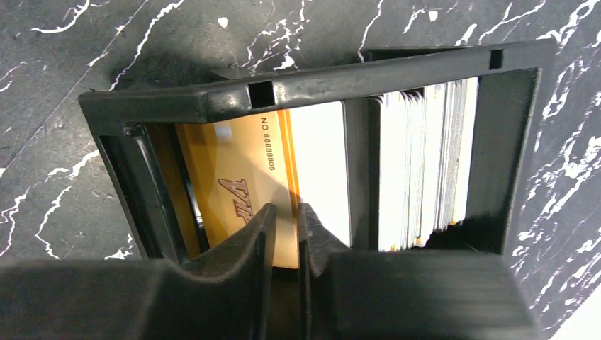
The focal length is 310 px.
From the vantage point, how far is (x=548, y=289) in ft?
1.22

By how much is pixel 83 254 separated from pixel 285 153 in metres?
0.12

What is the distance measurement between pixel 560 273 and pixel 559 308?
7.1cm

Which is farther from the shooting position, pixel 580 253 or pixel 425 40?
pixel 580 253

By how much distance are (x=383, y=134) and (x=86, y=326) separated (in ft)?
0.41

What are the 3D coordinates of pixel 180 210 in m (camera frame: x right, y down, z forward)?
(-0.052, 0.016, 0.132)

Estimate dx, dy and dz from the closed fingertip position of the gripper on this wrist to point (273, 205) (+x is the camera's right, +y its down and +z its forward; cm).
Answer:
(-0.5, -0.3, -0.9)

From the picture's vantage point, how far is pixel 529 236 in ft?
1.03

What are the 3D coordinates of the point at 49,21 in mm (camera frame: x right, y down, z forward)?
(-101, -61, 122)

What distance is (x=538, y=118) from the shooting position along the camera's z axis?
13.3cm

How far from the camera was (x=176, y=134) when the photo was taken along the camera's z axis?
13.5 cm

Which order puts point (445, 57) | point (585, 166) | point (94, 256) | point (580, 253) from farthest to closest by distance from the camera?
point (580, 253)
point (585, 166)
point (94, 256)
point (445, 57)

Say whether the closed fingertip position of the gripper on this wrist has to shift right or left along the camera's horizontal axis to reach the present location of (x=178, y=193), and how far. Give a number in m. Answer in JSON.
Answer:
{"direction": "left", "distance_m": 0.045}

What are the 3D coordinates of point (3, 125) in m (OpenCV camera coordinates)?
(-0.125, -0.020, 0.128)

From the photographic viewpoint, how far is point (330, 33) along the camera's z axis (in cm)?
16.6

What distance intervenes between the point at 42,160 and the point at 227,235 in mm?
90

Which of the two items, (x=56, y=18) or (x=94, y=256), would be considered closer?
(x=56, y=18)

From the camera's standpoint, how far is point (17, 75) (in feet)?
0.41

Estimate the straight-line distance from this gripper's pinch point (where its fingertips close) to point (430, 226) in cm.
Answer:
8.3

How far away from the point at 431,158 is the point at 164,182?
123 millimetres

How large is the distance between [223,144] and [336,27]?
0.09 metres

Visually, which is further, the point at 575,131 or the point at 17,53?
the point at 575,131

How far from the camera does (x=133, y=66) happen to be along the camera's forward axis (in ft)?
0.45

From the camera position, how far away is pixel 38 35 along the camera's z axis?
123 mm

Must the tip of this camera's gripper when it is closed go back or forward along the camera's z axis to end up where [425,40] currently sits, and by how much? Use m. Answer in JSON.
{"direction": "forward", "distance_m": 0.039}

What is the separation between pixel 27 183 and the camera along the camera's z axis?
5.45 inches

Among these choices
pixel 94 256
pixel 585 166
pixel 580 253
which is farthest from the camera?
pixel 580 253
